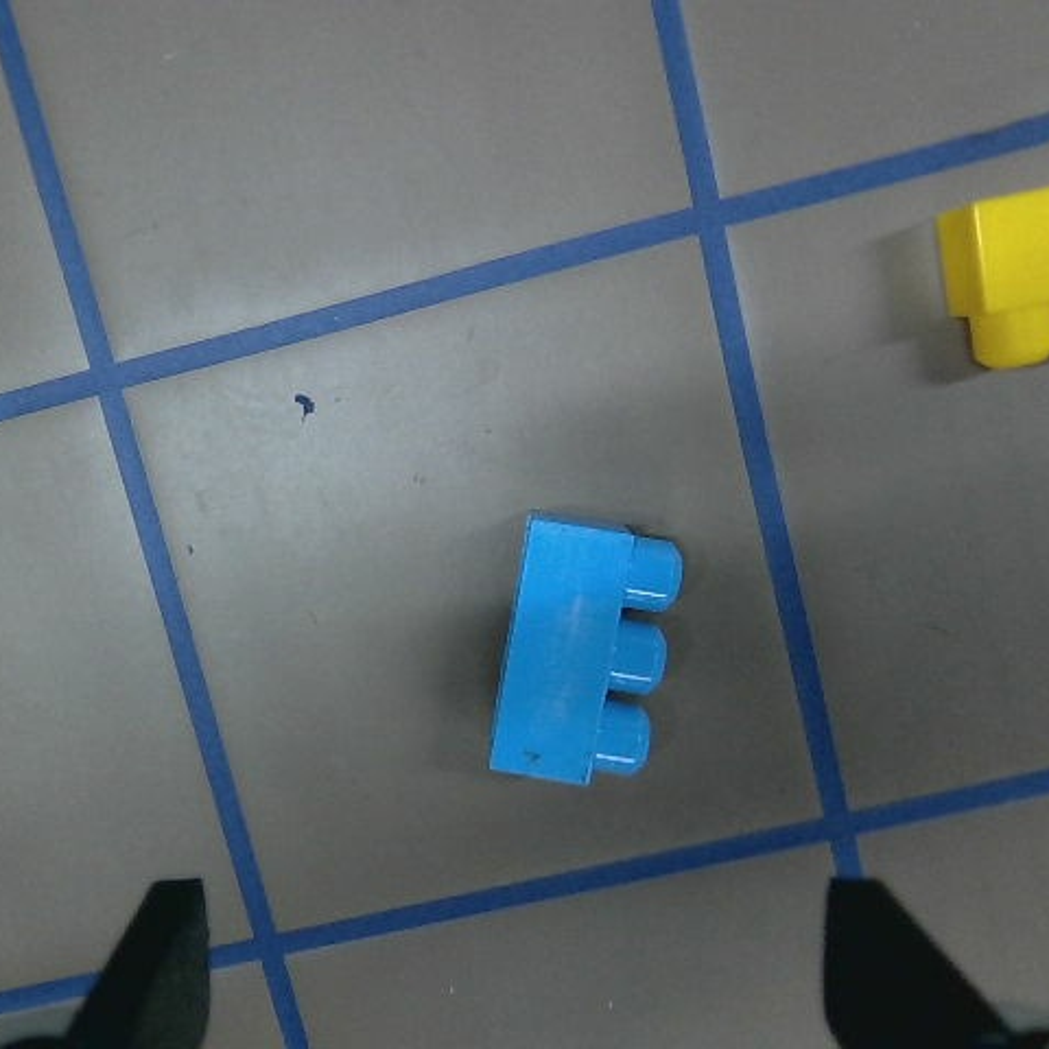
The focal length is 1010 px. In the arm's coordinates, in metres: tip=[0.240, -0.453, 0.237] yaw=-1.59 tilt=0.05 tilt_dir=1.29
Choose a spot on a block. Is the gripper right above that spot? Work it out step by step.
Block: pixel (578, 650)
Where the gripper would land: (508, 627)
Offset right in the picture ≈ 0.025 m
Offset up in the picture ≈ -0.009 m
Picture right, in the arm's axes = (cos(yaw), sin(yaw)) = (cos(-1.59), sin(-1.59)) = (-0.019, -1.000)
Picture up, in the arm's axes = (-sin(yaw), cos(yaw)) = (1.000, -0.019)
Move = offset right × picture right + offset up × picture up = 0.025 × (-0.019, -1.000) + (-0.009) × (1.000, -0.019) = (-0.009, -0.025) m
New position = tip + move = (0.240, -0.453) + (-0.009, -0.025) = (0.231, -0.478) m
Distance to move = √((-0.009)² + (-0.025)²) = 0.027 m
Lined up (within 0.02 m)? 0.027 ≥ 0.02, so no
